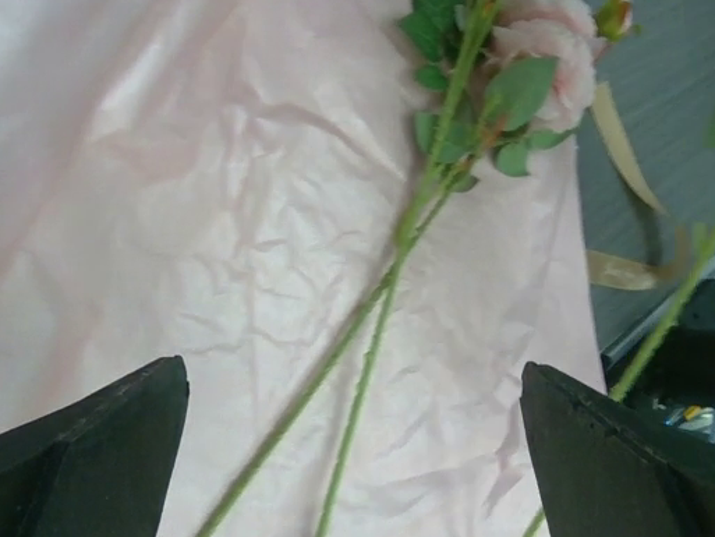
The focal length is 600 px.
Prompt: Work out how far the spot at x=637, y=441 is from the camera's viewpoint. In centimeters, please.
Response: ~9cm

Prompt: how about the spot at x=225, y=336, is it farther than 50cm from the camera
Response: no

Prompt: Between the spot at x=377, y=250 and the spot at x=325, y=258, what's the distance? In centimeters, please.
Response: ~4cm

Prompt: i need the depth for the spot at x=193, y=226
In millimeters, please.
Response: ~304mm

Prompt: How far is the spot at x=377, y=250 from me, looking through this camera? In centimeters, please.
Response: ~37cm

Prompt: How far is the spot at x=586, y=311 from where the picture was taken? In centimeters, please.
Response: ~45cm

